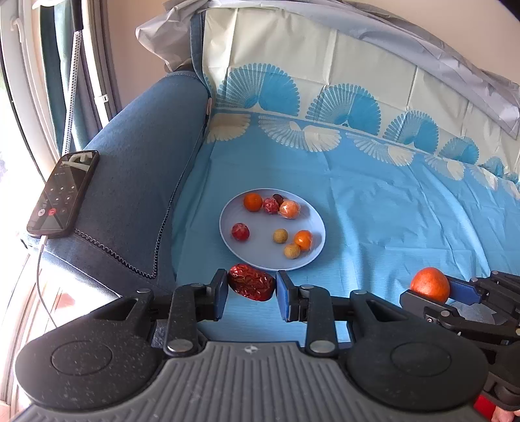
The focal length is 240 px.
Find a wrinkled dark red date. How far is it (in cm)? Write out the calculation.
Location: (251, 286)
Opposite edges: (244, 297), (256, 269)
Size in the image = sqrt((256 - 244)^2 + (297 - 269)^2) = 30 px
True size ≈ 1.8 cm
Depth = focal length * true size / size in the image = 240 * 1.8 / 30 = 14.4 cm
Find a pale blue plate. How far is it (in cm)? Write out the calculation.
Location: (227, 227)
Opposite edges: (219, 229), (324, 229)
Size in the image = 324 - 219 = 105 px
True size ≈ 19.8 cm
Depth = focal length * true size / size in the image = 240 * 19.8 / 105 = 45.3 cm
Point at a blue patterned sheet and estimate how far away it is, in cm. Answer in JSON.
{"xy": [390, 211], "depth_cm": 53.1}
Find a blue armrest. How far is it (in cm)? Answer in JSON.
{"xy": [136, 169], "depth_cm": 34.2}
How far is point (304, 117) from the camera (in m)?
0.730
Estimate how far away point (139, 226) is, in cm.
31.4
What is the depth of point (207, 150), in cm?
64.1
